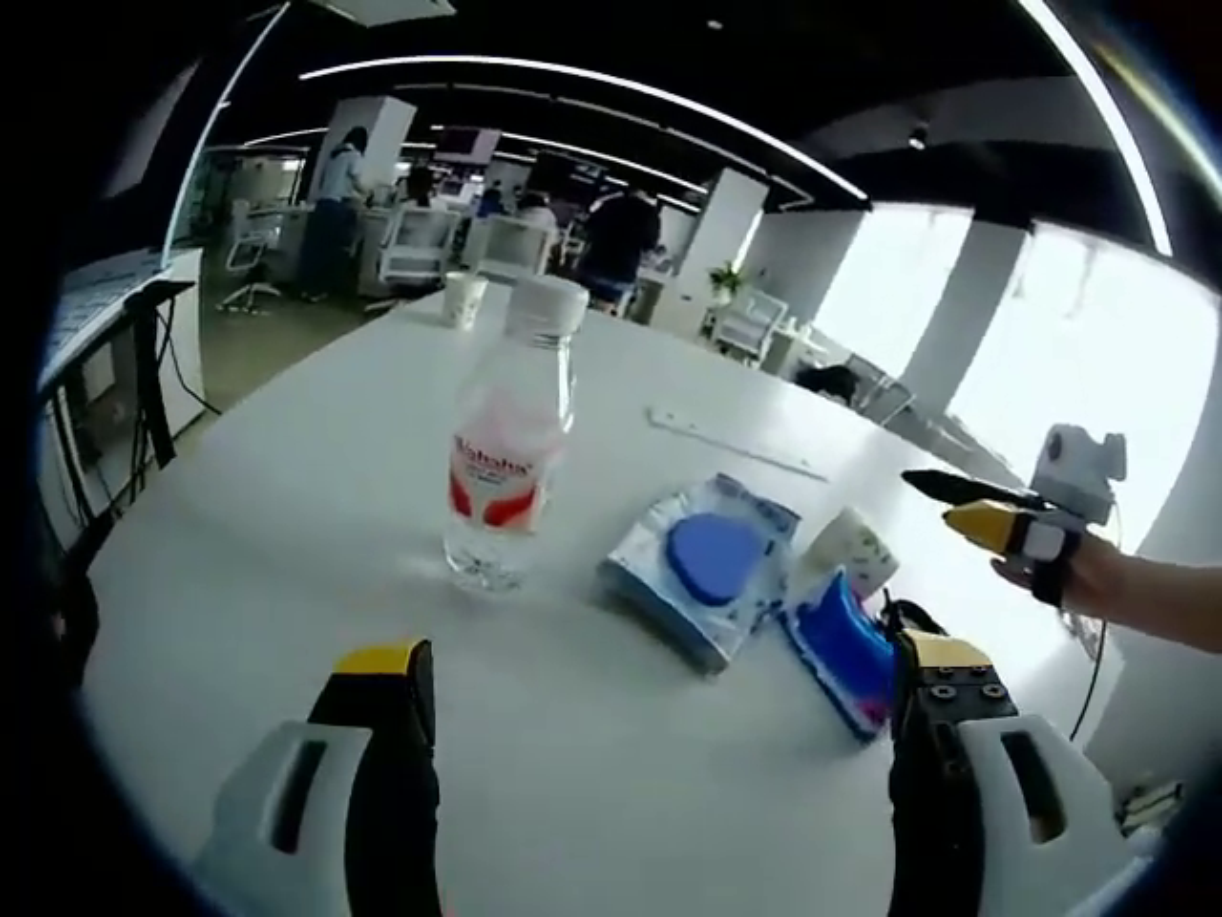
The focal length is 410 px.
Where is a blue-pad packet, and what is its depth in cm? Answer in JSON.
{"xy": [701, 562], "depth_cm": 30.2}
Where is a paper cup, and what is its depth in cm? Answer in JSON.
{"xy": [464, 287], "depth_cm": 52.3}
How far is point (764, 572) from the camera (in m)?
0.328
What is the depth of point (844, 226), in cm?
380.7
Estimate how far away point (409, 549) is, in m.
0.222
